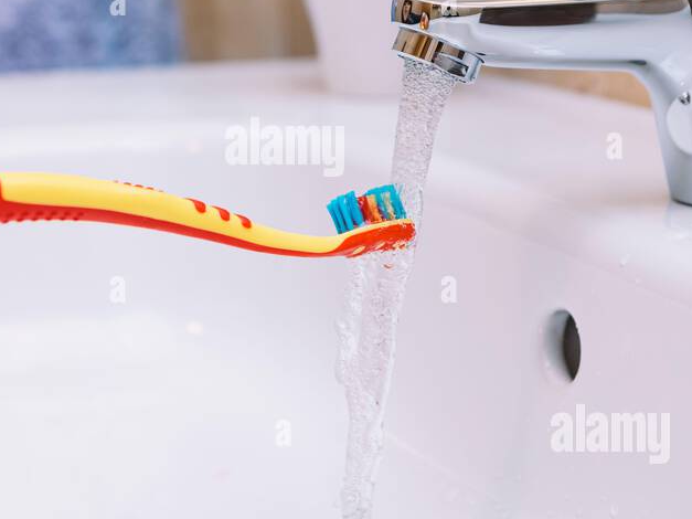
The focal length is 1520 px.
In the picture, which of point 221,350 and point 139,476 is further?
point 221,350

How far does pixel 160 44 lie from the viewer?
3.64 ft

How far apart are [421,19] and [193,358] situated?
284 mm

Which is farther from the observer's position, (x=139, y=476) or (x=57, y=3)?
(x=57, y=3)

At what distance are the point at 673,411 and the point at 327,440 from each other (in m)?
0.19

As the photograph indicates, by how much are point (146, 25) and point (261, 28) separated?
0.47ft

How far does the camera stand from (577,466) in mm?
547

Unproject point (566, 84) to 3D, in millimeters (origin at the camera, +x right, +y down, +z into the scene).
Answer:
(126, -100, 876)

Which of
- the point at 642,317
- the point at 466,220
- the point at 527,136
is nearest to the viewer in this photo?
the point at 642,317

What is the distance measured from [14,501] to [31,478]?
0.02 m

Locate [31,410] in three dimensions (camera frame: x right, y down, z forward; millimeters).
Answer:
(-143, 68, 689)

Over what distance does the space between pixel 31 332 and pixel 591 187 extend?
311mm

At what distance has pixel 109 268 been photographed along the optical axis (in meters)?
0.79

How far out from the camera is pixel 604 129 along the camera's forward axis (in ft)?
2.50

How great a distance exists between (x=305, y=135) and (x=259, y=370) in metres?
0.14

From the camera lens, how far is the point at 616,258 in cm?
54

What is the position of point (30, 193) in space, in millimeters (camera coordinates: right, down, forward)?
(-80, -17, 383)

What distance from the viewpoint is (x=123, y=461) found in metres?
0.63

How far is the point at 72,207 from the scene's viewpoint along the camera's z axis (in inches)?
15.3

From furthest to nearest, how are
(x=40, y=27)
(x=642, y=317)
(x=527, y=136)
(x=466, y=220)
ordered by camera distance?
(x=40, y=27)
(x=527, y=136)
(x=466, y=220)
(x=642, y=317)

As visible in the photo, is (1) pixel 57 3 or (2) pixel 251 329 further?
(1) pixel 57 3

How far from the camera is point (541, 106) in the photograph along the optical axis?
842 millimetres

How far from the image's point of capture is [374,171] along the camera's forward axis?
72 cm
